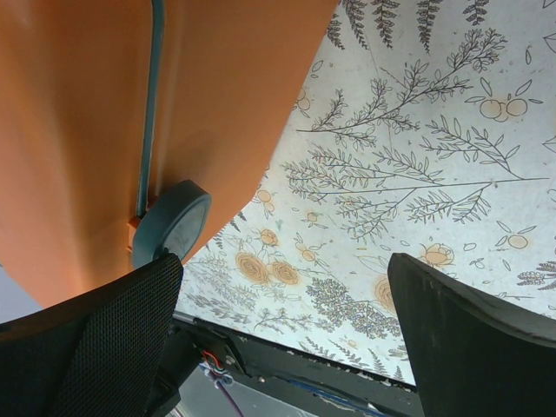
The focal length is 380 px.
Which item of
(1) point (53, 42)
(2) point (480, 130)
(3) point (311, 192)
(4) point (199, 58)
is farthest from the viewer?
(3) point (311, 192)

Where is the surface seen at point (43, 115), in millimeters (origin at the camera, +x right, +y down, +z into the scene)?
(-55, -22, 89)

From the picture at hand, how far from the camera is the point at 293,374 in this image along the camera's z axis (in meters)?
0.448

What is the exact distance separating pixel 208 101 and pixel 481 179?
0.145 m

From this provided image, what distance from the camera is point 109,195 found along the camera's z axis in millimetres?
121

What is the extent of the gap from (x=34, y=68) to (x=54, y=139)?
19 mm

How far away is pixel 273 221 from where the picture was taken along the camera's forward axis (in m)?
0.308

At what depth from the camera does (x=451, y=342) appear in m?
0.090

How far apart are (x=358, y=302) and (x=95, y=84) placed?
26.3 cm

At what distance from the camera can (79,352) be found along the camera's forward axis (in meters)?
0.077

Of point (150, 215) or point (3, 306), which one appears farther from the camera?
point (3, 306)

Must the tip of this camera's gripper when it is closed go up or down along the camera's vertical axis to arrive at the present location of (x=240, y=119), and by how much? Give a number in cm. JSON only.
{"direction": "up", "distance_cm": 6.1}

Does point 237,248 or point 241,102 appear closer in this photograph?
point 241,102

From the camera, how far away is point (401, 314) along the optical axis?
0.428 feet

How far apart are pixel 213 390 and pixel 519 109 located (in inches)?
25.49

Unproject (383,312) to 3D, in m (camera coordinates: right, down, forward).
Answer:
(0.084, 0.083, 0.296)

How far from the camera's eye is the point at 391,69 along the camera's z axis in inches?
7.42

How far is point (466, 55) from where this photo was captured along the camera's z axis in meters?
0.166

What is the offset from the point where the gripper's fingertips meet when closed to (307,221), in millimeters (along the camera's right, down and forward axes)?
(20, -10, 137)

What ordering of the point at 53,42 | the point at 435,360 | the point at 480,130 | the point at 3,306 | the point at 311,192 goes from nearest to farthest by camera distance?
the point at 53,42
the point at 435,360
the point at 480,130
the point at 311,192
the point at 3,306

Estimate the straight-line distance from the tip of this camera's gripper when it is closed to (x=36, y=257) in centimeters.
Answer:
10.4

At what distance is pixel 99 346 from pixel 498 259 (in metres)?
0.211

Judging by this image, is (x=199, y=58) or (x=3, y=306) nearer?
(x=199, y=58)

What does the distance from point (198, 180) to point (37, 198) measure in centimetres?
6.5

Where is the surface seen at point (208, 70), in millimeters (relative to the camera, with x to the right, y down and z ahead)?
(-24, -47, 129)

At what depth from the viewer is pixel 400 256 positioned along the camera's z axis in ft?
0.443

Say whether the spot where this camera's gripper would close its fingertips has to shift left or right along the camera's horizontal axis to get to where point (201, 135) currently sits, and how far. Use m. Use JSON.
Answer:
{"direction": "left", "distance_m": 0.032}
